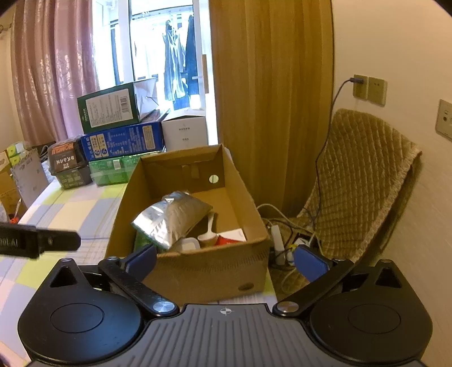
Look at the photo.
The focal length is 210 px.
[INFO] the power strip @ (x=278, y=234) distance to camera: 78.0 cm.
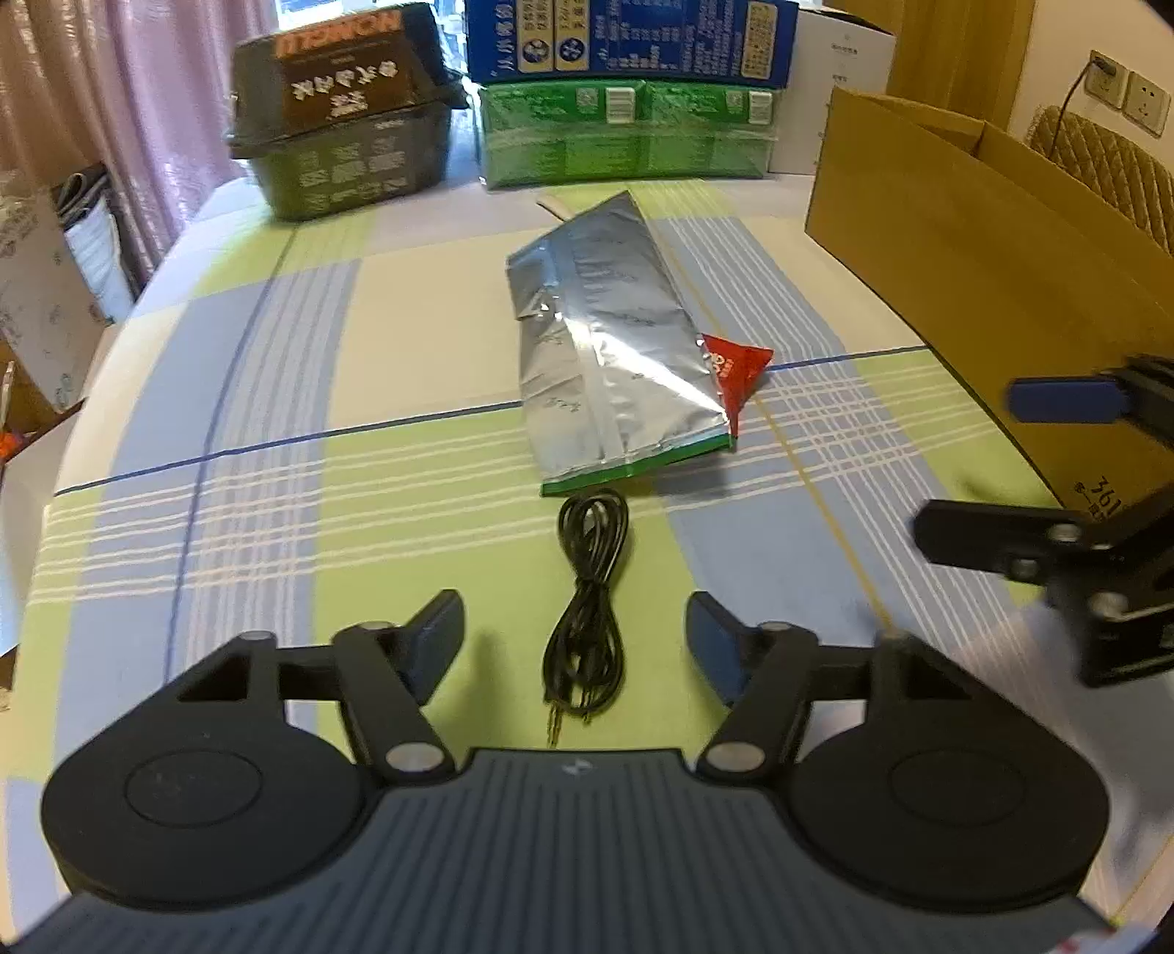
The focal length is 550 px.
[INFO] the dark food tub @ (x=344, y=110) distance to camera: 32.0 cm.
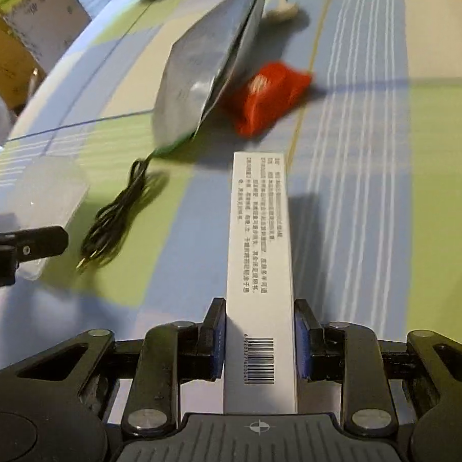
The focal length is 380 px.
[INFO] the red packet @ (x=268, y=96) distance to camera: 25.6 cm.
